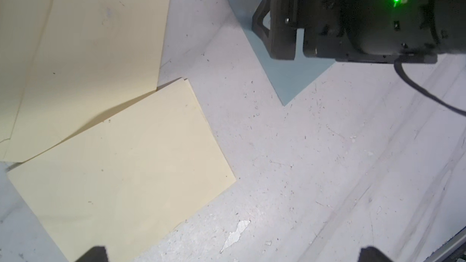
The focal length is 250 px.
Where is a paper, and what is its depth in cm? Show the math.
Location: (115, 185)
Edges: (96, 125), (158, 241)
Span in pixels = sqrt((158 - 96)**2 + (241 - 125)**2) = 132 px
Actual span ~ 10.7 cm
Distance = focal length * actual span / span in pixels = 250 * 10.7 / 132 = 20.3 cm
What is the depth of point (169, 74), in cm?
22.7
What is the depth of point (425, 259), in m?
0.391
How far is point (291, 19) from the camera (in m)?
0.187
